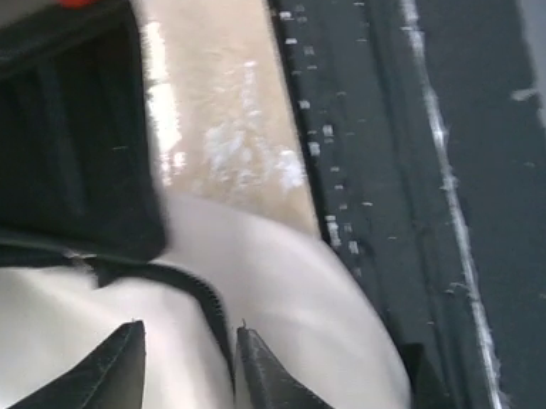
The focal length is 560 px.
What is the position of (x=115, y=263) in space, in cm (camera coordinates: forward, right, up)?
(17.4, -5.1, -1.9)

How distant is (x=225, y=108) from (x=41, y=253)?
0.497 feet

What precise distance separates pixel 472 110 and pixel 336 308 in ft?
0.423

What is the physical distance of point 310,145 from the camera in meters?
0.293

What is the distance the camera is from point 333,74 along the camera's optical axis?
29.3 cm

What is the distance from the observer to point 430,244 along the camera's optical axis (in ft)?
0.924

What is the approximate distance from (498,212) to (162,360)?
0.608 ft

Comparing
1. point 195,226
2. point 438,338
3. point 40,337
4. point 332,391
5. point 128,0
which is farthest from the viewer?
point 438,338

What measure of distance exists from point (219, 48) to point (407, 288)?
0.522 feet

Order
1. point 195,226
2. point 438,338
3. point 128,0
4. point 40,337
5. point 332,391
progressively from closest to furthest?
point 128,0 < point 40,337 < point 332,391 < point 195,226 < point 438,338

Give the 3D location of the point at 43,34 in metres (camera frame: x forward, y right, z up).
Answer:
(0.097, -0.041, 0.030)

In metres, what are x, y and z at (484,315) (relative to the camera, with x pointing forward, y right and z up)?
(0.277, 0.102, -0.055)

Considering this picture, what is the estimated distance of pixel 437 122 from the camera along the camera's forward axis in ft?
0.932

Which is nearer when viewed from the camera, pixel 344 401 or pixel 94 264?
pixel 94 264

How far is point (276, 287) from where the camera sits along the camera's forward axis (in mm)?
214

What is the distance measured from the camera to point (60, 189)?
0.434 ft

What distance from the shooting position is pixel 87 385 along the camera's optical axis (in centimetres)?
9.3

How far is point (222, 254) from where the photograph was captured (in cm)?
21.6

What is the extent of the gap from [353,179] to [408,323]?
77 mm

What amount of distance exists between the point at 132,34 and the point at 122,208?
0.048 meters

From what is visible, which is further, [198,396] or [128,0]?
[198,396]

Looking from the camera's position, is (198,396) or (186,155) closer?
(198,396)

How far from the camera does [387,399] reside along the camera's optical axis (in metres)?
0.210
